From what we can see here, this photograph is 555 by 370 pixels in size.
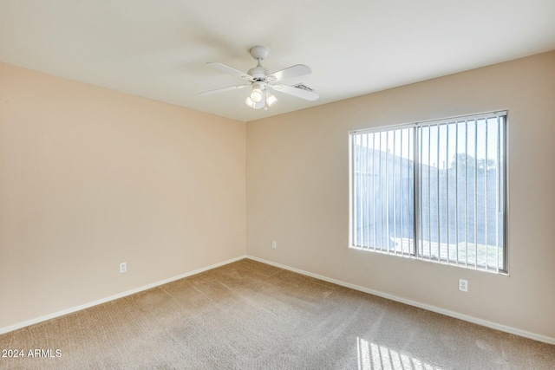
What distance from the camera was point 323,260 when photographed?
364 cm

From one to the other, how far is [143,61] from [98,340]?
2.56m

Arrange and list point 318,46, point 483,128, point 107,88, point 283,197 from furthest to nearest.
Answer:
point 283,197 → point 107,88 → point 483,128 → point 318,46

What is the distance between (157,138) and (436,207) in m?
3.58

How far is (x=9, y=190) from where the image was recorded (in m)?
2.36

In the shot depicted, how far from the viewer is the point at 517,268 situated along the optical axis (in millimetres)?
2285

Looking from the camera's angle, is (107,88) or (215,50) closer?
(215,50)

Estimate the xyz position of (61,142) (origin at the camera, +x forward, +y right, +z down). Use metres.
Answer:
(2.65, -2.31, -0.45)

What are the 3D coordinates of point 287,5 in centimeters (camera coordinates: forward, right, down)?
(160, 6, -115)

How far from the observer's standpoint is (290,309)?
278 centimetres

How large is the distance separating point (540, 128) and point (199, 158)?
395 centimetres

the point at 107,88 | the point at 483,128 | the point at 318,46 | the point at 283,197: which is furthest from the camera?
the point at 283,197

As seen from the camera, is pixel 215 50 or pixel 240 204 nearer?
pixel 215 50

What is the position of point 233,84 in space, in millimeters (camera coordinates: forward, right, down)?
(2840, -500, -1149)

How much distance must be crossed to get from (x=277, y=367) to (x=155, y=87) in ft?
10.2

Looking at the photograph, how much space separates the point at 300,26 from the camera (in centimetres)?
180

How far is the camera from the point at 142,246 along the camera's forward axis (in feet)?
10.8

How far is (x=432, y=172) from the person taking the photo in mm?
2748

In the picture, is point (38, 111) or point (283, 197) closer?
point (38, 111)

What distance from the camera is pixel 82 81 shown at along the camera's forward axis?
9.08ft

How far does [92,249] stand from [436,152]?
401 cm

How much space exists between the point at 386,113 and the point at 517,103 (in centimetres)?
116

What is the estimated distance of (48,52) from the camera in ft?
7.05
